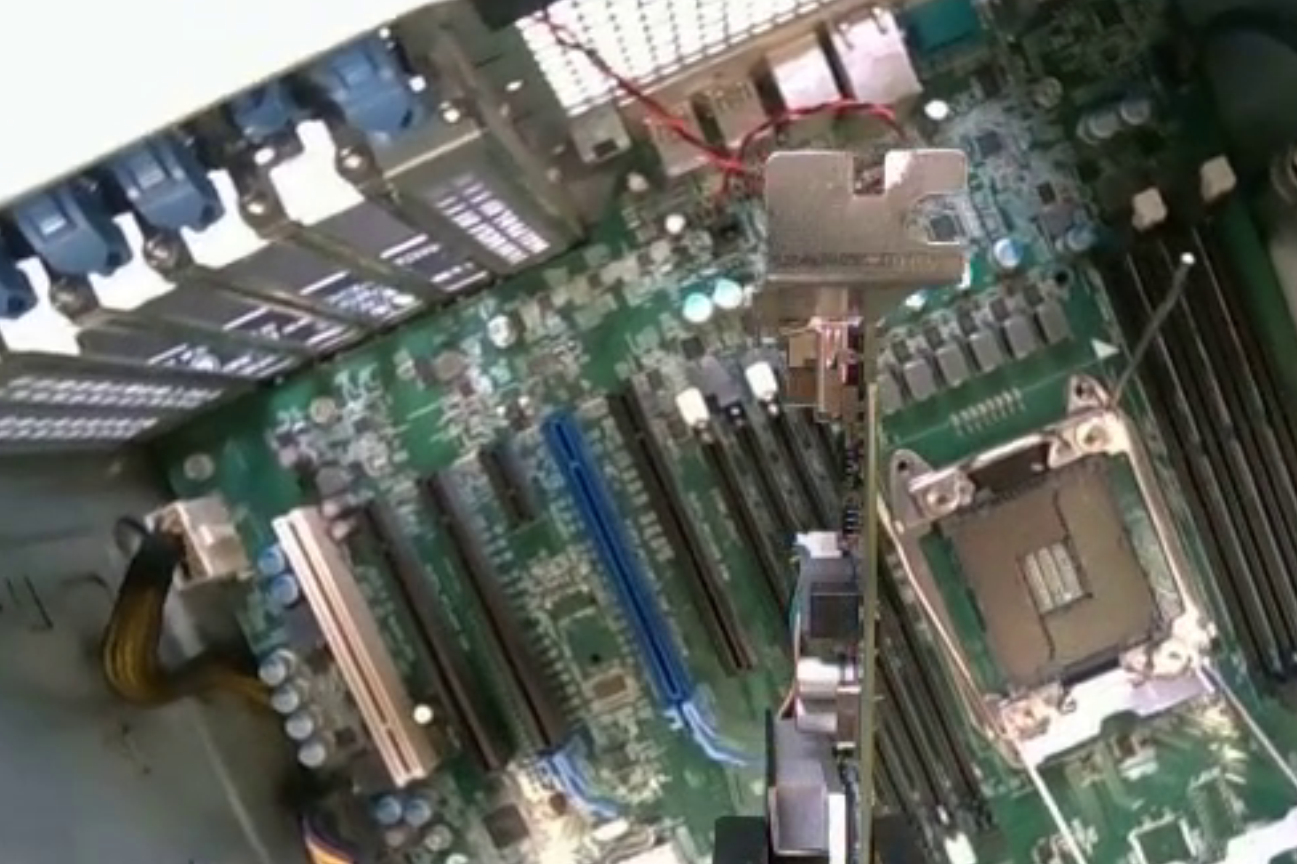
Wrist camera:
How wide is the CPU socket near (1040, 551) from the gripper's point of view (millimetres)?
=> 75 mm
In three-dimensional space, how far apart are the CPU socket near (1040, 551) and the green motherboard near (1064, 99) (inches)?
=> 5 in
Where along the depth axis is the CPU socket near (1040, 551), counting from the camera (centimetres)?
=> 31 cm
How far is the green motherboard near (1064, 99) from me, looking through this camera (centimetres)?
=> 29 cm
